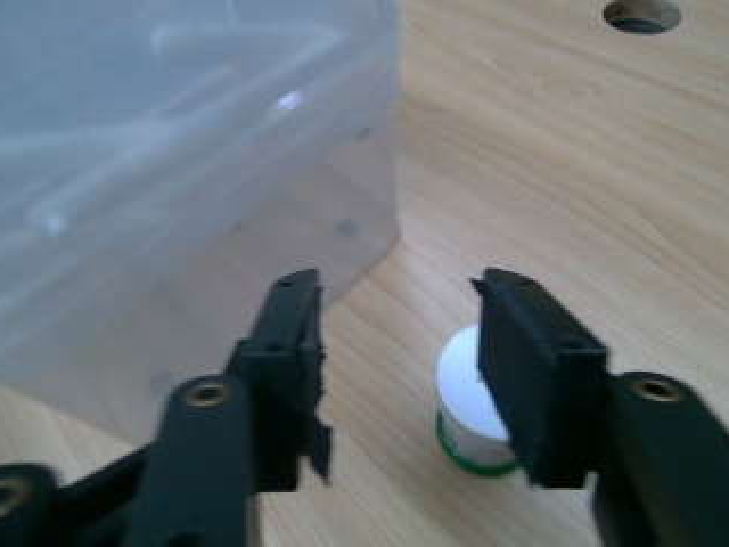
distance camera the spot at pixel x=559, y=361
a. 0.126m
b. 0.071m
b
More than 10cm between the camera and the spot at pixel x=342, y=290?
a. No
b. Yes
b
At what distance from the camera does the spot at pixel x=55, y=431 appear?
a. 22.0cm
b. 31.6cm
a
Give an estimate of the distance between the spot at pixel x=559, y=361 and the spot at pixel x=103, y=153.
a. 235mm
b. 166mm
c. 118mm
c
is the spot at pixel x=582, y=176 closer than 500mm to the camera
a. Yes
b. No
a
